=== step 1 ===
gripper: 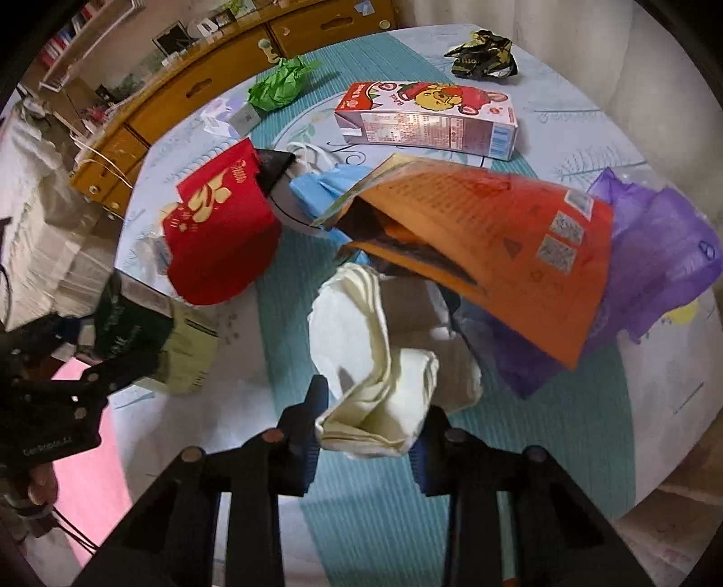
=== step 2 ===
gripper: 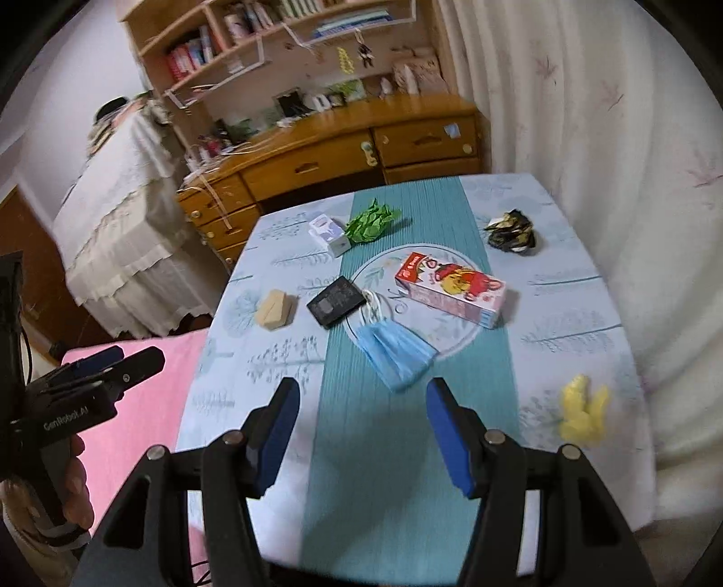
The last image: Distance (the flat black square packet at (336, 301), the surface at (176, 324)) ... 151.0 centimetres
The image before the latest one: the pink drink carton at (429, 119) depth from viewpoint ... 15.3 centimetres
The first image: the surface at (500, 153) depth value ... 16.0 centimetres
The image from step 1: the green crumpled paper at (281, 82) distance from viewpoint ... 22.0 centimetres
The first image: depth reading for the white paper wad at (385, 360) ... 9.2 centimetres
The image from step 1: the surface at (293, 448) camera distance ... 7.5 centimetres
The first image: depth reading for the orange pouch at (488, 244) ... 7.7 centimetres
